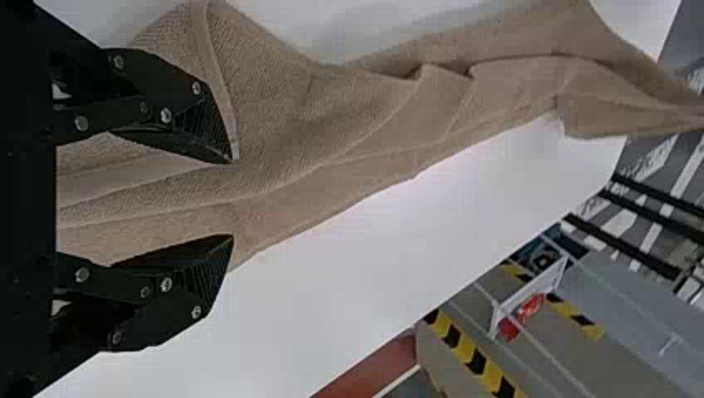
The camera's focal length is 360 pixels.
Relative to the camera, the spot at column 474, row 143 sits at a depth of 43.6 centimetres.
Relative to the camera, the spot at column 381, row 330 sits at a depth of 54.2 centimetres.
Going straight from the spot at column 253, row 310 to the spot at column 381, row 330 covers 23.0 centimetres.
